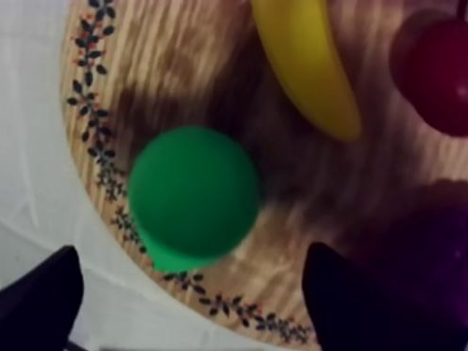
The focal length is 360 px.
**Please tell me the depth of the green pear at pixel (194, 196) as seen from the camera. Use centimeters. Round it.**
About 15 centimeters from the camera.

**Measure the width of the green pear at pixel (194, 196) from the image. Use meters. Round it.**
Something like 0.06 meters.

